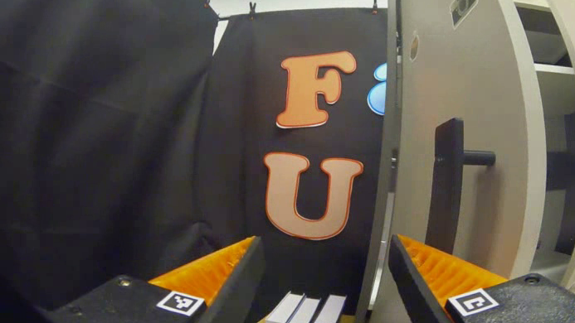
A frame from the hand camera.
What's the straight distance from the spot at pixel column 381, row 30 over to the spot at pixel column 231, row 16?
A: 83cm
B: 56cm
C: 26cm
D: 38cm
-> A
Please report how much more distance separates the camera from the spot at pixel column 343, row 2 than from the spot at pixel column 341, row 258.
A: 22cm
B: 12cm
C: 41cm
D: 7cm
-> C
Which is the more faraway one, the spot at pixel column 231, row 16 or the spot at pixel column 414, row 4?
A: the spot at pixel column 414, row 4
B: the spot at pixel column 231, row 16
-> B
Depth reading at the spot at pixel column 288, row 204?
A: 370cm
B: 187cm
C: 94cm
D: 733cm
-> C
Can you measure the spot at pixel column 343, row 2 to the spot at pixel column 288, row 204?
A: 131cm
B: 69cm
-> A
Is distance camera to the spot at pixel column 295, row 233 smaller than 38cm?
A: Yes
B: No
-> B
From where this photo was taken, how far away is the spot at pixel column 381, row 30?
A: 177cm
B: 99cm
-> B
